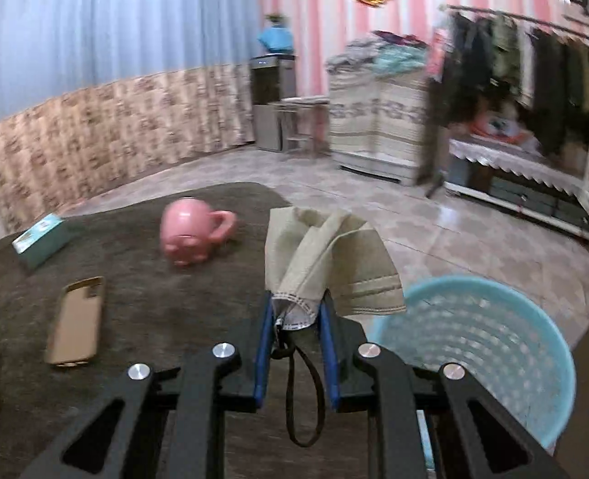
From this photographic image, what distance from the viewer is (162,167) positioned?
98.50 inches

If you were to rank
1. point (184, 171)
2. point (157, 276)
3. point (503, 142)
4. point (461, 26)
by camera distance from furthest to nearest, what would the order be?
point (184, 171)
point (503, 142)
point (461, 26)
point (157, 276)

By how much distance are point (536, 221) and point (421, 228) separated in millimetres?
997

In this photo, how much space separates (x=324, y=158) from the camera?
252.8 centimetres

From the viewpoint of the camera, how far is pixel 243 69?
8.579ft

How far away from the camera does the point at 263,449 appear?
0.166 m

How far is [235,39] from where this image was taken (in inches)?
94.16

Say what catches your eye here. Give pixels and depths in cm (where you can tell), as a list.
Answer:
- light blue perforated basket [489, 349]: 31.5 cm
- pink mug [193, 235]: 34.1 cm
- tan phone case [77, 321]: 26.1 cm
- beige face mask [325, 262]: 12.0 cm
- teal box [41, 242]

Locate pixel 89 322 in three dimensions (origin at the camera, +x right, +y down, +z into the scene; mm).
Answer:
(-247, 105, 263)

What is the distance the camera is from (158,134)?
2.333 metres

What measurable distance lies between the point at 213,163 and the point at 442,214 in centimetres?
206.8

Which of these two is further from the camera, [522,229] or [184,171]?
[184,171]

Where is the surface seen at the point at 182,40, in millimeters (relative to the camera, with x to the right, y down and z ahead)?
(-1080, -1881, 2024)

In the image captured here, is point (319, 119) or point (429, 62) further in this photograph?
point (319, 119)

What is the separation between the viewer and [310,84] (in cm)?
255.9

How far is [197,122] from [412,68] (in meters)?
2.083

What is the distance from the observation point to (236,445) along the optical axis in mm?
169

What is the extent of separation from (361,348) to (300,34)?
121.93 inches
